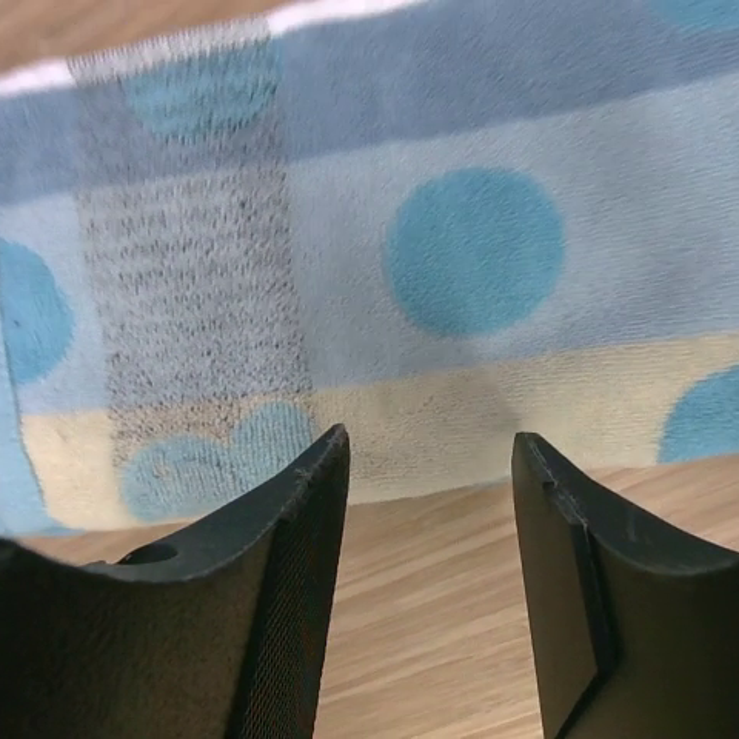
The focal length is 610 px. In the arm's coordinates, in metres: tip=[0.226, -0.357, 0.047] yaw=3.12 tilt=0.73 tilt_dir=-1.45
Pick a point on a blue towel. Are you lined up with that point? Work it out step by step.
Blue towel: pixel (442, 227)
Spot straight below the gripper: (449, 418)
Offset right in the image ≈ -0.001 m
Offset up in the image ≈ 0.055 m
Image right, in the arm's axes = (cos(yaw), sin(yaw)) = (cos(3.12), sin(3.12)) = (-1.000, 0.022)
Image up, in the arm's axes = (-sin(yaw), cos(yaw)) = (-0.022, -1.000)
Move = offset right × image right + offset up × image up = -0.001 × (-1.000, 0.022) + 0.055 × (-0.022, -1.000) = (0.000, -0.055) m
Target = tip + move = (0.226, -0.357) + (0.000, -0.055) = (0.226, -0.412) m
Length of the move = √(0.000² + (-0.055)²) = 0.055 m
Lined up (within 0.02 m)? 0.055 ≥ 0.02, so no
